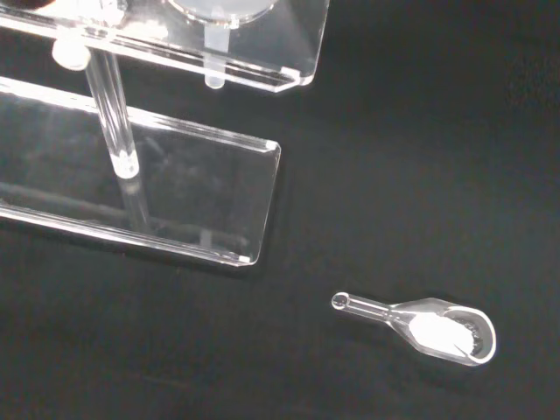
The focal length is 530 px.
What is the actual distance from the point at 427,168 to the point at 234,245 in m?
0.160

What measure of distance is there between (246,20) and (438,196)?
0.245m

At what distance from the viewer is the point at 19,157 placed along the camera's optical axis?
359mm

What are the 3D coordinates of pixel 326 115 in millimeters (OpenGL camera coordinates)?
(34, 73, -412)

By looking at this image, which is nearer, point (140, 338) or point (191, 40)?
point (191, 40)

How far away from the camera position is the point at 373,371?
0.339 meters

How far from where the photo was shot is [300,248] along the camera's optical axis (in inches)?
14.34

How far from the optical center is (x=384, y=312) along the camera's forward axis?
0.350 meters

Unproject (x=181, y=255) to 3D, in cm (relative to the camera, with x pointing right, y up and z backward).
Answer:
(-6.6, -3.0, -34.9)

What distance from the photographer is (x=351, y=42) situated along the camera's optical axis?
0.445 meters

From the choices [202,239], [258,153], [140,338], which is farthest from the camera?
[258,153]

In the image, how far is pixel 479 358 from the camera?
13.53 inches

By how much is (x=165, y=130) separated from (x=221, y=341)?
15.5 centimetres

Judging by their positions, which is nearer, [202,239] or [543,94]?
[202,239]

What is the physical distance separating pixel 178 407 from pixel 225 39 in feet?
0.709

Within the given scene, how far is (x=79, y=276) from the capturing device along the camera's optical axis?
0.335m

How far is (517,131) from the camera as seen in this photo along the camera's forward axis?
0.433m

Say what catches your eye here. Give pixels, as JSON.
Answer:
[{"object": "glass scoop", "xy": [430, 328]}]
